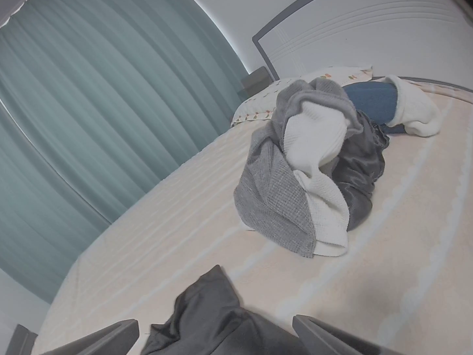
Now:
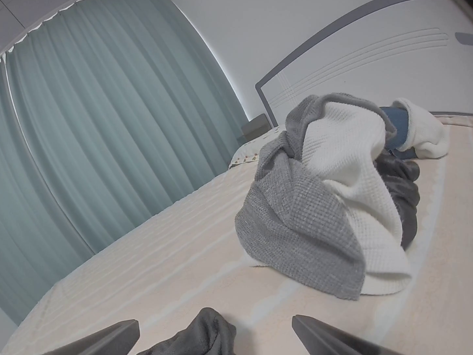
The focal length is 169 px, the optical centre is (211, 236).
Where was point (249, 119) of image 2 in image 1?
[249, 72]
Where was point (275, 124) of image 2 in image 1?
[277, 77]
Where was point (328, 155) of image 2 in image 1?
[299, 151]
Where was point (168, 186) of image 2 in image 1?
[171, 147]
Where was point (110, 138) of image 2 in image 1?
[106, 110]
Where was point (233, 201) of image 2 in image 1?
[234, 168]
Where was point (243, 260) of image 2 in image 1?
[240, 226]
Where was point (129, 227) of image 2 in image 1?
[139, 194]
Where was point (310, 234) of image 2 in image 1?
[279, 213]
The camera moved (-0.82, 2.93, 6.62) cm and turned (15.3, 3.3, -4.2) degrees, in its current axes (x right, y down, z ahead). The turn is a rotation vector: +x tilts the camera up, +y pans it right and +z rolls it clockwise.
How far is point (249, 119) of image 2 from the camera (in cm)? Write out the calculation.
In image 1: (249, 72)
Lens distortion: too large to triangulate
Depth by eye ≈ 127.2 cm
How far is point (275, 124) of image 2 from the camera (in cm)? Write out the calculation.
In image 1: (277, 77)
Lens distortion: too large to triangulate
Depth by eye ≈ 102.6 cm
